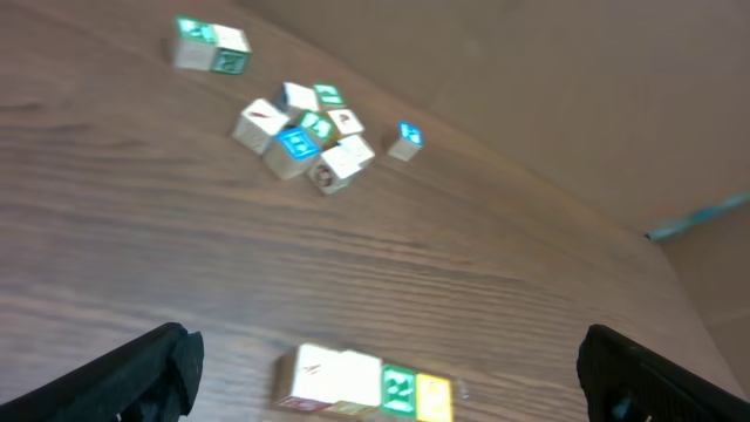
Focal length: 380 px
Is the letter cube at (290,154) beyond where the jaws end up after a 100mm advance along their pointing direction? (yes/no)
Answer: yes
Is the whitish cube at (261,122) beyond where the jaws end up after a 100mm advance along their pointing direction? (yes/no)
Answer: yes
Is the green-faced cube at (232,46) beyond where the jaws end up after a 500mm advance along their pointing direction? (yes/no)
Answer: no
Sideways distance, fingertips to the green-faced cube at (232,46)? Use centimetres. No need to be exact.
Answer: That's 13cm left.
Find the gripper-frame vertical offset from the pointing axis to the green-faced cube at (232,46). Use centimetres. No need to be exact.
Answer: Move the gripper 6cm up.
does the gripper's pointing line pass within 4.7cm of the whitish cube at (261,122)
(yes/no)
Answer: no
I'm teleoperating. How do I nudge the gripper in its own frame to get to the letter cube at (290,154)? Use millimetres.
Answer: Go 72mm left, 24mm down and 234mm forward.
